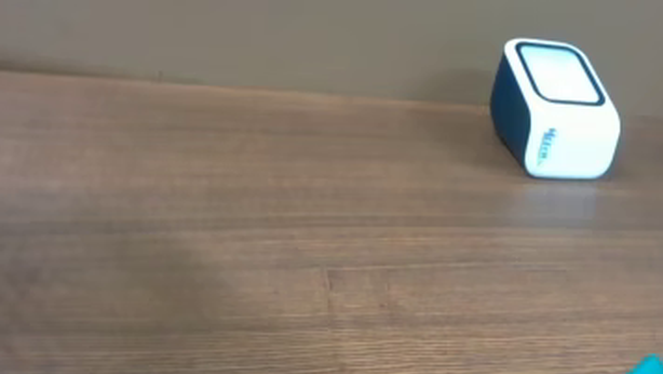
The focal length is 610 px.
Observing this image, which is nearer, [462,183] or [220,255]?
[220,255]

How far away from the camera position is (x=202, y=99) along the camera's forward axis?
57.3cm

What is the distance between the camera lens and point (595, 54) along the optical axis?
631 mm

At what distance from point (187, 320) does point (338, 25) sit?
354 mm

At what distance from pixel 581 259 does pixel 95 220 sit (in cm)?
33.2

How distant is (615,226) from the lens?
1.527 ft

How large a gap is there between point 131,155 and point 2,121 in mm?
110

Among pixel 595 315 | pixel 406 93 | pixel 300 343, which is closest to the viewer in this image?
pixel 300 343

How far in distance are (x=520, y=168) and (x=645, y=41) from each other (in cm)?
24.1

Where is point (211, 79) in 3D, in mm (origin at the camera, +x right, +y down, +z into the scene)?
(-115, -104, 606)

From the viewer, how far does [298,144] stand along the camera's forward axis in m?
0.52

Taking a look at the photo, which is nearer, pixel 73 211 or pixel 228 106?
pixel 73 211

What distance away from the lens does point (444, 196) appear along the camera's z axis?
475mm

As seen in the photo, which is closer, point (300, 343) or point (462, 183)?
point (300, 343)

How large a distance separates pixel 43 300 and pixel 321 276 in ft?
0.50

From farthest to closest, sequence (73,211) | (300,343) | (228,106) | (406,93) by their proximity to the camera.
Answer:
(406,93)
(228,106)
(73,211)
(300,343)

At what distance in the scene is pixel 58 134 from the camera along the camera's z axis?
19.15 inches

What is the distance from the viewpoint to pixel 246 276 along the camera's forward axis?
369mm

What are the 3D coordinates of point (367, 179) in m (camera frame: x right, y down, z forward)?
(0.030, -0.006, 0.482)

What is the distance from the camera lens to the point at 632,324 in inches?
14.36

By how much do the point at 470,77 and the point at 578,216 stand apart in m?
0.22

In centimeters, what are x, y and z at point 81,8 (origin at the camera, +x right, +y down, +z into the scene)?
(-21.9, -15.7, 56.1)

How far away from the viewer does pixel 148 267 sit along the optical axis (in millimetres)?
367
